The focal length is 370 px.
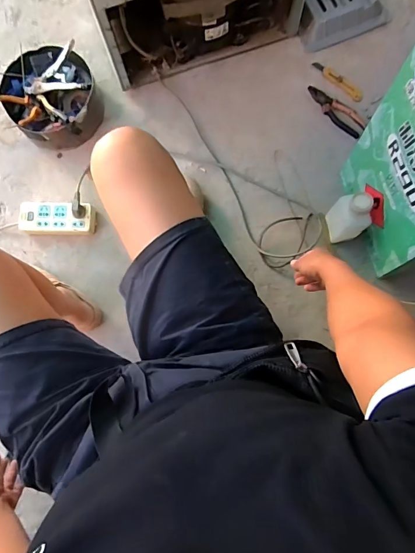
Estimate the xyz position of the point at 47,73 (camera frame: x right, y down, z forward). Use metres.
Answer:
(-0.413, -0.522, 0.992)

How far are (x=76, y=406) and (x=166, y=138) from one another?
2.549ft

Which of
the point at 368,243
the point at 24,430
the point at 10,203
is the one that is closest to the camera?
the point at 24,430

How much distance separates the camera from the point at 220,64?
1.061 metres

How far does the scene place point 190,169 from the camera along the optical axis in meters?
1.005

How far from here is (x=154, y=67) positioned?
3.403 feet

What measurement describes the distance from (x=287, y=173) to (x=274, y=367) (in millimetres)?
723

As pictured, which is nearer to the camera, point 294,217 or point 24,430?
point 24,430

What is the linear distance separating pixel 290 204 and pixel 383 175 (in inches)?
9.94

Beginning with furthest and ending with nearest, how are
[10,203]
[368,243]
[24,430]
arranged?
[10,203], [368,243], [24,430]

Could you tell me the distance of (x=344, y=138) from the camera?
997mm

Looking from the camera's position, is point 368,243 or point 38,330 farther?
point 368,243

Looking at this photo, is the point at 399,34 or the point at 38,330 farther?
the point at 399,34

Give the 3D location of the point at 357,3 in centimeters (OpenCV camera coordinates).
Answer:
(40.8, -73.9, 104.7)

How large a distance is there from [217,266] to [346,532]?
1.155 feet

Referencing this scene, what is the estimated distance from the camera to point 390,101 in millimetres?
706

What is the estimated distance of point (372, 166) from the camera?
2.704 feet

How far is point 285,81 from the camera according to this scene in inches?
41.06

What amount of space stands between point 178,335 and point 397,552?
36.5cm

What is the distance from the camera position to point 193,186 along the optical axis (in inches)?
37.96

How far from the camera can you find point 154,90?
105.8 centimetres

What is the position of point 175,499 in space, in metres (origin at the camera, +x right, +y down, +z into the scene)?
(-0.018, 0.125, 0.201)

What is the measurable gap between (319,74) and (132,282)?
2.815 ft
